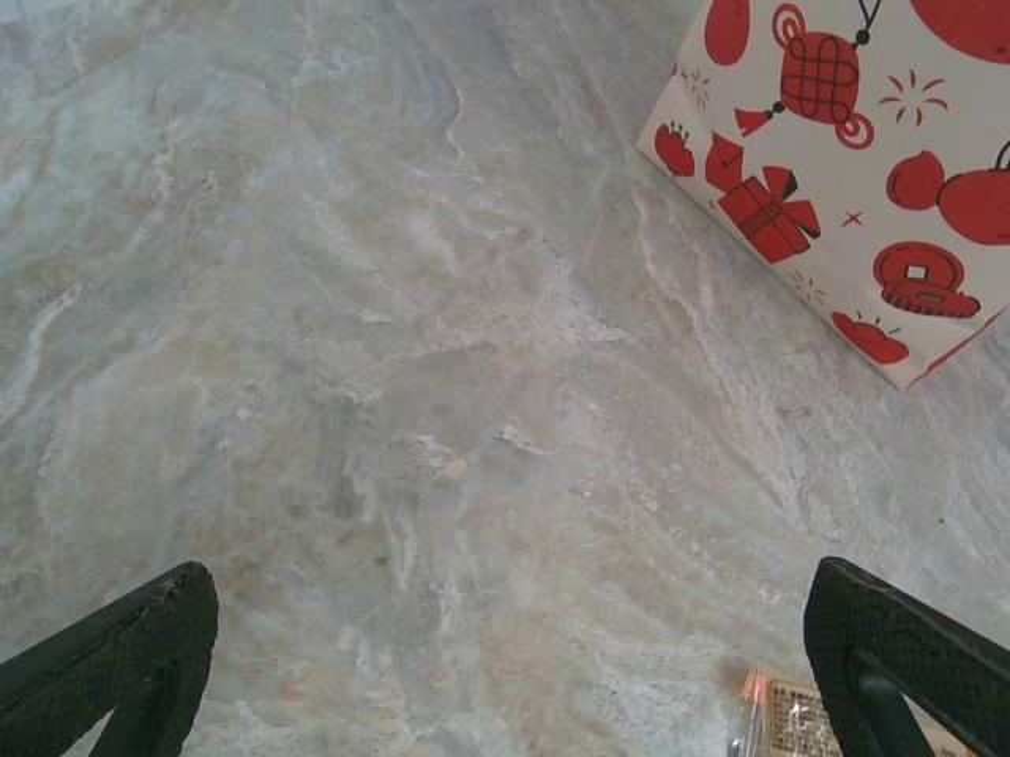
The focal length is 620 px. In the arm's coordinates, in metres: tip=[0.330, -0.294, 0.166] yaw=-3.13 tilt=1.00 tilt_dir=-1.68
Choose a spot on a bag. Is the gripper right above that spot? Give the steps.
Bag: at (837, 126)
Where the gripper would land: (437, 673)
Error right in the picture ≈ 0.152 m
Error up in the picture ≈ 0.203 m
Picture right, in the arm's axes = (cos(yaw), sin(yaw)) = (cos(-3.13), sin(-3.13)) = (-1.000, -0.012)
Picture up, in the arm's axes = (-sin(yaw), cos(yaw)) = (0.012, -1.000)
Move = error right · picture right + error up · picture up = 0.152 · (-1.000, -0.012) + 0.203 · (0.012, -1.000) = (-0.150, -0.205) m
New position = tip + move = (0.330, -0.294) + (-0.150, -0.205) = (0.180, -0.499) m
Distance to move = √((-0.150)² + (-0.205)²) = 0.254 m
Lined up (within 0.02 m)? 0.254 ≥ 0.02, so no
